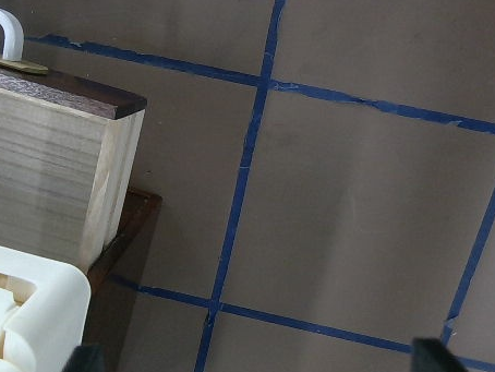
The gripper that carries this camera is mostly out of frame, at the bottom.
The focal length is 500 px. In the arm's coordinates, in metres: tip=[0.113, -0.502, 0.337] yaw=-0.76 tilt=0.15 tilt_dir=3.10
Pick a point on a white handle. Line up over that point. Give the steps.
White handle: pixel (3, 18)
Going straight down, the gripper lands at: (269, 161)
Gap right in the image ≈ -0.169 m
Gap up in the image ≈ 0.125 m
Image right, in the arm's axes = (cos(yaw), sin(yaw)) = (cos(-0.76), sin(-0.76)) = (0.725, -0.689)
Image up, in the arm's axes = (-sin(yaw), cos(yaw)) = (0.689, 0.725)
Move = gap right × image right + gap up × image up = -0.169 × (0.725, -0.689) + 0.125 × (0.689, 0.725) = (-0.036, 0.207) m
Target = tip + move = (0.113, -0.502) + (-0.036, 0.207) = (0.077, -0.295) m
Length of the move = √((-0.036)² + 0.207²) = 0.210 m
Lined up before moving (within 0.02 m)? 0.210 ≥ 0.02, so no
